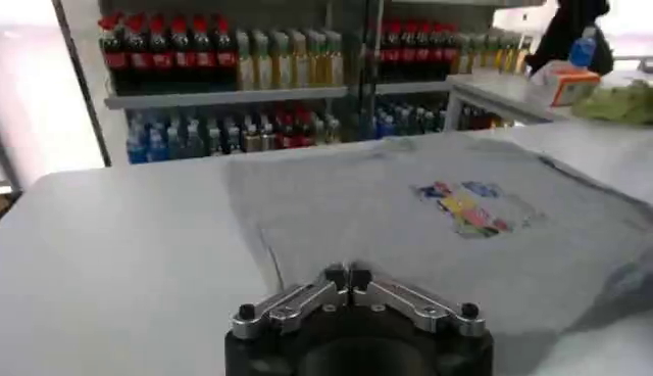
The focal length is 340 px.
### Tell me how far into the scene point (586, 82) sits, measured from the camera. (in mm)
Roughly 980 millimeters from the viewpoint.

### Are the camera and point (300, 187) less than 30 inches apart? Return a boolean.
True

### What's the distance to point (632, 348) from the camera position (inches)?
I'd estimate 12 inches.

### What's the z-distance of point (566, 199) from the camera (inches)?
Approximately 20 inches.

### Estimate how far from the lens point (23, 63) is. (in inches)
The camera is 59 inches from point (23, 63).

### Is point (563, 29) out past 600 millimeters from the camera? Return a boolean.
True

